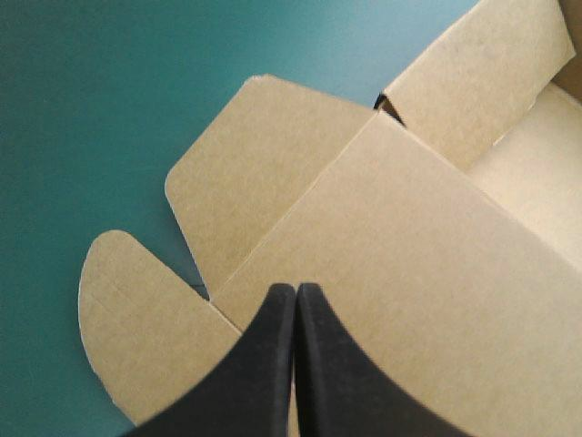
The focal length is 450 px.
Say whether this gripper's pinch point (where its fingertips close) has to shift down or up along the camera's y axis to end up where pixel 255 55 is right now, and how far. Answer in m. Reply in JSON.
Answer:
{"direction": "up", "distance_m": 0.167}

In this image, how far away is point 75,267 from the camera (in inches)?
14.18

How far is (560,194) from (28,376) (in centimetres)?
44.8

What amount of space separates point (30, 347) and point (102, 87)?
22.4 centimetres

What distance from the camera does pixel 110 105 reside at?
0.405m

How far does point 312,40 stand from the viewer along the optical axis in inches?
17.28

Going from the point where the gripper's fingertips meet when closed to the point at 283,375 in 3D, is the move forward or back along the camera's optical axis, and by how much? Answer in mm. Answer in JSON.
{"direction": "back", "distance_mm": 45}

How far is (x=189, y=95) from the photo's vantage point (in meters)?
0.413

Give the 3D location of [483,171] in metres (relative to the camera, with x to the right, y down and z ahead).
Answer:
(0.167, -0.022, 0.391)

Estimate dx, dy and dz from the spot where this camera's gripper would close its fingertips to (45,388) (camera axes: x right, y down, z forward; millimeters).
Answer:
(-180, 107, 209)

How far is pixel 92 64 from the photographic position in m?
0.418

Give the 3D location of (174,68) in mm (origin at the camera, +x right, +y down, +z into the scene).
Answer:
(-108, -120, 421)

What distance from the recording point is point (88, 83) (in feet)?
1.349

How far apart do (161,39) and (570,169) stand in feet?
1.278

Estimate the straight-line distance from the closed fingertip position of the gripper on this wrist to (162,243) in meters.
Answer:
0.268

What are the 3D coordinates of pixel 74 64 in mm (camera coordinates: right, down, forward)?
(-198, -122, 416)

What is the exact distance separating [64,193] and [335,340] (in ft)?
1.155

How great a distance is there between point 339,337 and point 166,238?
0.301m

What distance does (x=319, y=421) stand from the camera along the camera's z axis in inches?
2.49

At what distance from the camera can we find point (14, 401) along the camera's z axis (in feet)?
1.074

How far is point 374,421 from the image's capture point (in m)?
0.063

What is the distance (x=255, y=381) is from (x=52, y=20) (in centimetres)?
46.2
